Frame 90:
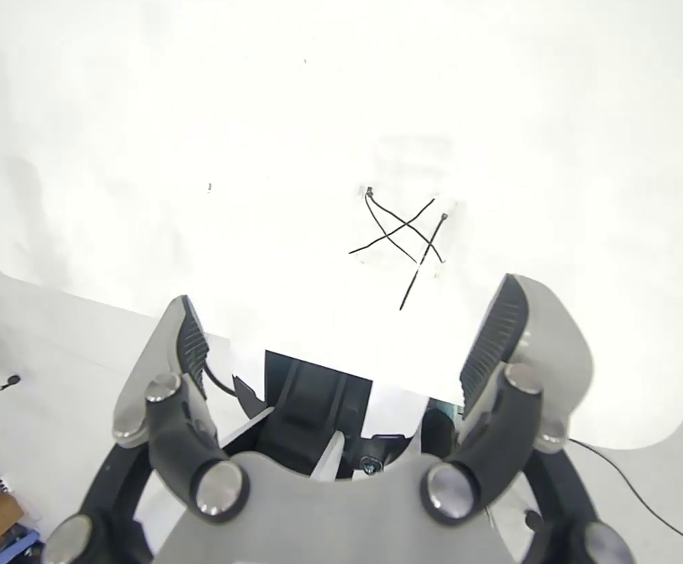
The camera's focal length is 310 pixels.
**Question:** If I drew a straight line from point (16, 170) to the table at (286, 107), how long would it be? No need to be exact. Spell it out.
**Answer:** Forty-three centimetres

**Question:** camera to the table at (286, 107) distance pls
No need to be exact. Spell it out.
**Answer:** Twenty-nine centimetres

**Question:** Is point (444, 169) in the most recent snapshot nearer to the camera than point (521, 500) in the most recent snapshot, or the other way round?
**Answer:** Point (444, 169) in the most recent snapshot

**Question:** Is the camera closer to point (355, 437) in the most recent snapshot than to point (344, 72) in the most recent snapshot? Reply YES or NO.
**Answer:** NO

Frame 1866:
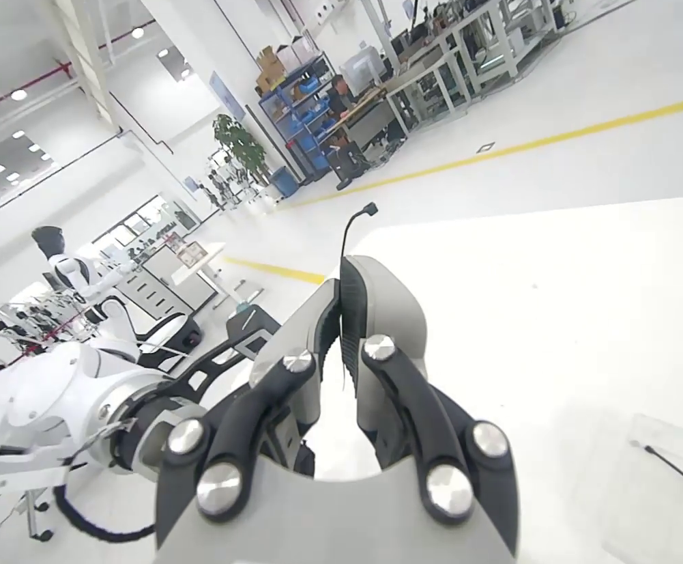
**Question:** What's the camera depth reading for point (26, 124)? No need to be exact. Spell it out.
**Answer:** Five hundred fifty-eight centimetres

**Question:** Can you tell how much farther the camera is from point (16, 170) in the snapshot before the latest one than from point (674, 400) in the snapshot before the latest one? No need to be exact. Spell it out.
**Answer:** Thirteen centimetres

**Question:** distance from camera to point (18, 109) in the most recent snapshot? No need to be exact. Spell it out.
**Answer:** Five hundred fifty-five centimetres

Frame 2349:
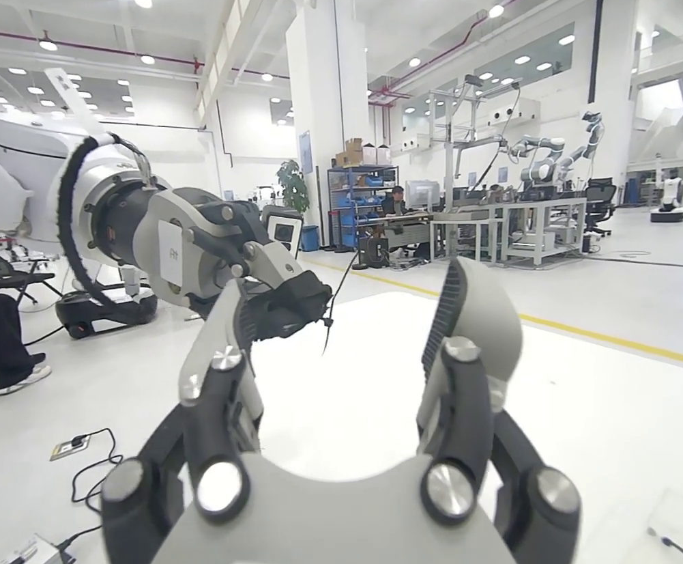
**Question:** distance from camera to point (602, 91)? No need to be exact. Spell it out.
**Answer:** Five hundred fifty-four centimetres

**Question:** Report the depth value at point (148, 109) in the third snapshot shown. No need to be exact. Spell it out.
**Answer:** Six hundred sixty-nine centimetres

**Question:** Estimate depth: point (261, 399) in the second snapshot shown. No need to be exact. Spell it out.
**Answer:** Seven centimetres

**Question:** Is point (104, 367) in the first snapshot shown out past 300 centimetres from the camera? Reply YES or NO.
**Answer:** NO

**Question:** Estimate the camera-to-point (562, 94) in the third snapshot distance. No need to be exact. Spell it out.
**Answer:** Five hundred ninety-two centimetres

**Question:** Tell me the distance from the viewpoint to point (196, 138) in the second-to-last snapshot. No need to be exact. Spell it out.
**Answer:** Six hundred fourteen centimetres

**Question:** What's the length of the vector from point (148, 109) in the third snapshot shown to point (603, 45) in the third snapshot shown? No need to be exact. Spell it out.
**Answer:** Nine hundred sixteen centimetres

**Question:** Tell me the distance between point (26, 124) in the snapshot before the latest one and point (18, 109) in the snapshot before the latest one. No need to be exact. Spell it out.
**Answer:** Thirty-two centimetres

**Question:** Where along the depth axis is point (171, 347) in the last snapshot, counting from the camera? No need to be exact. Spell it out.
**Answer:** Two hundred twenty-six centimetres

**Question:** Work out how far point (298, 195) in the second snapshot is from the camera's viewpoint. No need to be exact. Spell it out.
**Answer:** Five hundred eighteen centimetres

